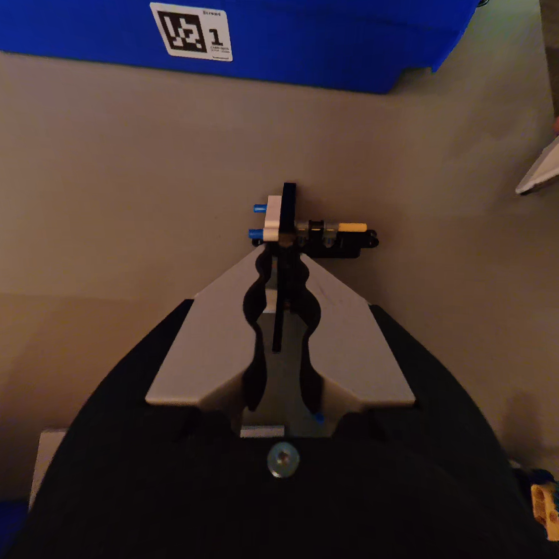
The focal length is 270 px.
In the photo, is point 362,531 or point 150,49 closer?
point 362,531

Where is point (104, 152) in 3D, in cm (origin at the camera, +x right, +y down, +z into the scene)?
(-11.1, -8.1, 17.2)

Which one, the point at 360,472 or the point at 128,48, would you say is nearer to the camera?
the point at 360,472

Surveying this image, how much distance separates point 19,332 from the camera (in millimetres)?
153

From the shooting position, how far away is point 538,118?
203 mm

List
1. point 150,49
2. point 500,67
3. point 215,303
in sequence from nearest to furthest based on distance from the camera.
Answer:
point 215,303 < point 150,49 < point 500,67

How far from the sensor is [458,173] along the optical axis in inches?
7.46

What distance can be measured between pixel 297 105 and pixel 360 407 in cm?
19.8

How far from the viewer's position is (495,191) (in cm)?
18.9

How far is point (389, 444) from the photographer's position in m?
0.052

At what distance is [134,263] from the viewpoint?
0.536 ft

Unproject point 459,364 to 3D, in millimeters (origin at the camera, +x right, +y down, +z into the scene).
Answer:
(115, 54, 168)

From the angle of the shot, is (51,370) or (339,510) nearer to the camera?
(339,510)

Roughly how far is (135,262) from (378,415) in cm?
15.5

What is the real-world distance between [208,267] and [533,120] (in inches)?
10.69

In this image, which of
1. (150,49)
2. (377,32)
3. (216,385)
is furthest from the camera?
(150,49)

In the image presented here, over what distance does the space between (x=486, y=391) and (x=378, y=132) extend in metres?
0.189

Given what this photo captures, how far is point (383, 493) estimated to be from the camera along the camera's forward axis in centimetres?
4.6

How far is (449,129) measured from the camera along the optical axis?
195mm

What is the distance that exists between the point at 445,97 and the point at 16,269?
31.0cm

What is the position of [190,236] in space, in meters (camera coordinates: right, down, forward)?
(-0.055, -0.027, 0.168)

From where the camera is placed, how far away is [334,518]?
4.3 centimetres

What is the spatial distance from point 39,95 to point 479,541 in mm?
277
